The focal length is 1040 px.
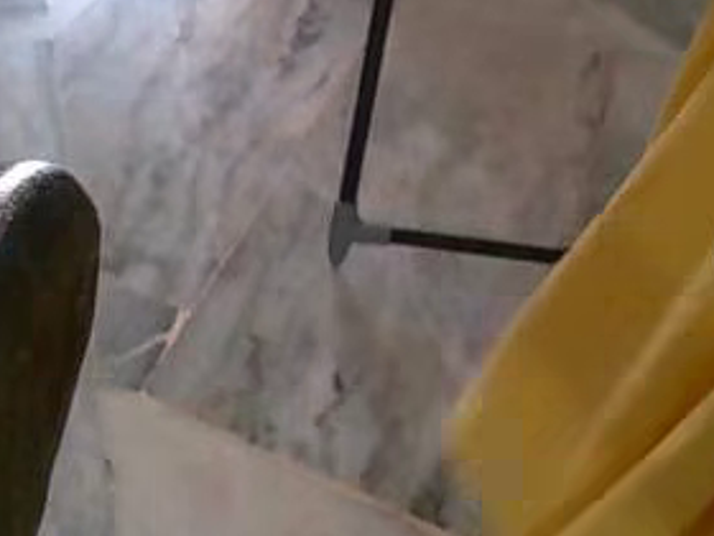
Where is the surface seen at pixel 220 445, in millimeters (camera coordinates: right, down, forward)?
(-112, 145, 879)

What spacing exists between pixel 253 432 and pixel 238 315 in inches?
4.69

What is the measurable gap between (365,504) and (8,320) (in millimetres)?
822

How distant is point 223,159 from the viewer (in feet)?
3.533

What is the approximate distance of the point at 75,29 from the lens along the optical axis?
1.149 m

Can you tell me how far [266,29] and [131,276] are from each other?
1.317 feet

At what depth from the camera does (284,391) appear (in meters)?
0.924

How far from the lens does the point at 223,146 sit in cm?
108.7

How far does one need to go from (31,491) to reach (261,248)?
93.3cm

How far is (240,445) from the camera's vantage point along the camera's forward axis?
883 millimetres

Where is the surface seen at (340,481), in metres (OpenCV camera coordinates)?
(-0.013, 0.176, 0.884)

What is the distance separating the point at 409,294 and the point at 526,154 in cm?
25.6

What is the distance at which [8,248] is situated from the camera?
0.261ft

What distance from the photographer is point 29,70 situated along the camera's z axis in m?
1.093

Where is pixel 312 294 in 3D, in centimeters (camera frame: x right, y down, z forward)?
(-4.1, 2.4, 99.5)

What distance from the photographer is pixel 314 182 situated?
3.557ft

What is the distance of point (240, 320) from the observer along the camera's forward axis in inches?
37.75
